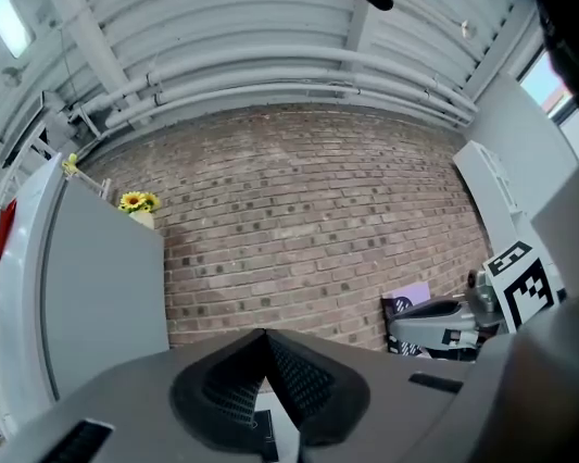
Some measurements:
Point x=315, y=122 vs point x=416, y=224: is the first one nearer the camera? Answer yes or no.
Answer:
no
Estimate depth: point x=341, y=113. Answer in inches. Use a full sentence.
Answer:
Point x=341, y=113 lies at roughly 48.9 in from the camera.
By how much does the camera's distance to point x=408, y=164 exceed its distance to point x=254, y=174, in inches? Use a full sentence.
Answer:
Point x=408, y=164 is farther from the camera than point x=254, y=174 by 8.0 in.
Which one is closer up, point x=278, y=199 or point x=165, y=126? Use a full sentence.
Answer:
Of the two, point x=278, y=199 and point x=165, y=126, the one nearest the camera is point x=278, y=199.
Straight-line distance, point x=408, y=164 to point x=341, y=113, in inches? Use a full sentence.
Answer:
The distance separating point x=408, y=164 and point x=341, y=113 is roughly 26.8 in.
